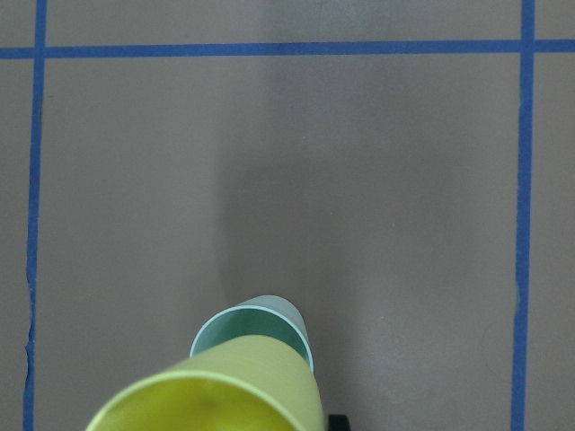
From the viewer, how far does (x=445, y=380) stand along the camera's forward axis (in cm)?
31.1

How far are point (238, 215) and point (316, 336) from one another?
0.370 feet

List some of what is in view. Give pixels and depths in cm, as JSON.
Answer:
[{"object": "yellow cup", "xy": [216, 395], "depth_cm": 16.4}, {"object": "tape lines", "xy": [269, 50], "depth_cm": 32.7}]

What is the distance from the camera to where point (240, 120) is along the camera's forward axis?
0.33 m

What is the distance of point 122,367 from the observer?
34.0cm

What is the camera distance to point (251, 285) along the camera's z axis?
1.076 ft

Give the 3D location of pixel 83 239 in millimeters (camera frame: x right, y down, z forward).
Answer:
(-170, 21, 345)

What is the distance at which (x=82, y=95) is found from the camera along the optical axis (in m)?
0.34

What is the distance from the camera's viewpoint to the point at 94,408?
0.34 m

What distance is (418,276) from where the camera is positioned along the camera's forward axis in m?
0.31

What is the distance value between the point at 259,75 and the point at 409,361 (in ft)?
0.82

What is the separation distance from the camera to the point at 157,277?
0.34 meters

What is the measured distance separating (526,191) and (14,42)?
0.43 meters

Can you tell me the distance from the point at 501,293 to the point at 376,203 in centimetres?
11.3

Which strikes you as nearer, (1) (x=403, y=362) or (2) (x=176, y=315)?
(1) (x=403, y=362)

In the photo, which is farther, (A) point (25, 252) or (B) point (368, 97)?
(A) point (25, 252)

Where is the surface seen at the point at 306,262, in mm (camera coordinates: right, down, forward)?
(15, 38, 323)
